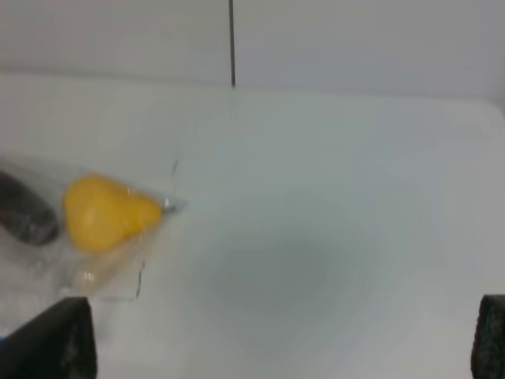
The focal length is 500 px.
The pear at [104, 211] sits 390 millimeters from the gripper's fingertips.
